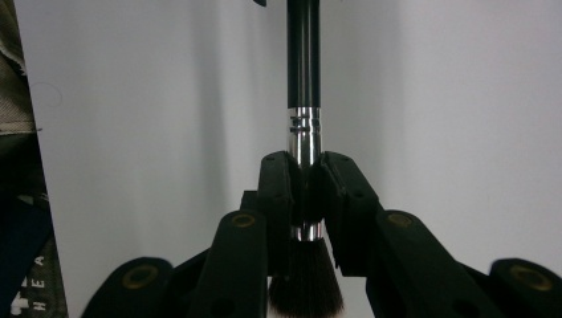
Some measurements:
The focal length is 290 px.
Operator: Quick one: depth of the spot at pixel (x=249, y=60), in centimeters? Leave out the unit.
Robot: 16.2
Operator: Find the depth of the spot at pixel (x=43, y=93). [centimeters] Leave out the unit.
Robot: 14.1
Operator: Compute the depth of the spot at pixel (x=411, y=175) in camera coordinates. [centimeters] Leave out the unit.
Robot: 19.0
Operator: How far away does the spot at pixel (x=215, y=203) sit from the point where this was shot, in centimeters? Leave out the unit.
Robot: 16.3
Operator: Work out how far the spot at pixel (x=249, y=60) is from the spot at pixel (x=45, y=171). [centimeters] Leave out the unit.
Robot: 12.0
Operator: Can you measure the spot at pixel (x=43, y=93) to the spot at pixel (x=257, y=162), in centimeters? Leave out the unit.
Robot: 11.3
